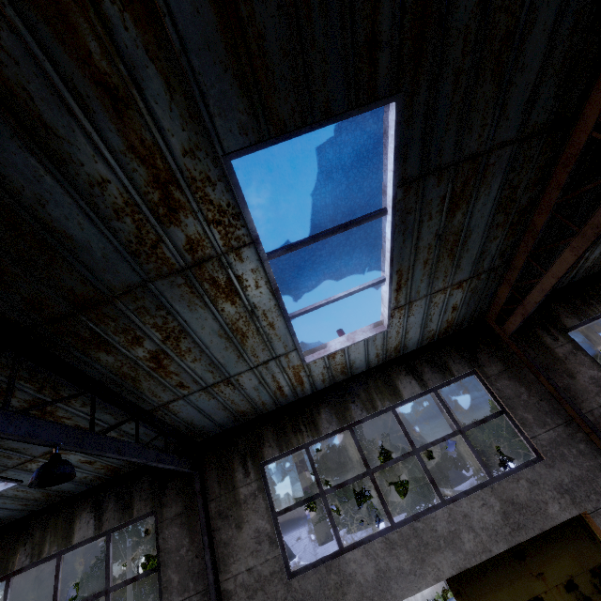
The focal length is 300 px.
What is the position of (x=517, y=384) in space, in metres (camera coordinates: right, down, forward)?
(4.98, 1.93, 6.89)

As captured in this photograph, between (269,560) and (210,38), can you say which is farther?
(269,560)

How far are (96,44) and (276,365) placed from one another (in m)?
5.14

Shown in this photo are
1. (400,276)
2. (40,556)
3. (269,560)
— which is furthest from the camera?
(40,556)

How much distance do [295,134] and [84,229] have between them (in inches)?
93.2

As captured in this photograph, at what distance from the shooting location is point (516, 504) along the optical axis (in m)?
5.73

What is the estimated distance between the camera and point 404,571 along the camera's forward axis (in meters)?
5.47

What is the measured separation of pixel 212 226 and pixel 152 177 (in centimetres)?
79

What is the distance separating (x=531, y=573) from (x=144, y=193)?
8537mm

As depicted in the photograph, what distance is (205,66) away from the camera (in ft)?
8.21

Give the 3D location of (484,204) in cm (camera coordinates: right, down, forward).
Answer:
(293, -154, 480)

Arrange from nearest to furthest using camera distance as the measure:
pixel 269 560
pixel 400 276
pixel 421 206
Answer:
pixel 421 206 < pixel 400 276 < pixel 269 560

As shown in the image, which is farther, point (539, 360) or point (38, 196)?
point (539, 360)

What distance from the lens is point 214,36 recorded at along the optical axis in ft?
7.86

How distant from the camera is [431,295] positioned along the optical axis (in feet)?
20.3

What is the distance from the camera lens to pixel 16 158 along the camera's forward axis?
8.25 ft

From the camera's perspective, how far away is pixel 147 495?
6.84 metres

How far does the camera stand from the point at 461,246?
5.37m

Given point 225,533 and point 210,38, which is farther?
point 225,533

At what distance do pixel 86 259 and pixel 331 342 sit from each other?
4600mm

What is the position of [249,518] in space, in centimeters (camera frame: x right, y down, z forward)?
(-107, 457, 629)

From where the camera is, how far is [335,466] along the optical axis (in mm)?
22109

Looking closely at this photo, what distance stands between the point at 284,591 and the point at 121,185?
23.6 ft
